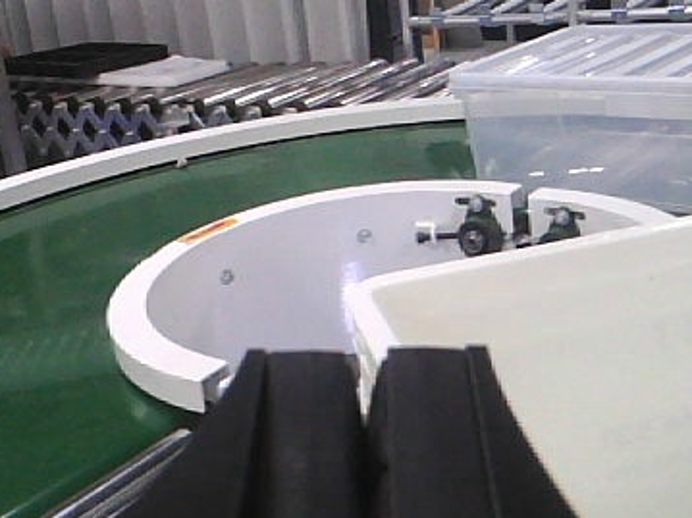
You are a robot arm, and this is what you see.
I want to know how far the spot at pixel column 554, row 382 is from the camera. 1.7 ft
Check if the spot at pixel column 56, row 312 is closer to camera than the spot at pixel column 168, row 103. Return a boolean. true
Give the depth of the spot at pixel column 232, row 299 relative to the camera. 4.0 ft
how far past the spot at pixel column 667, row 274 is the spot at pixel column 212, row 158, depth-wise 3.9 ft
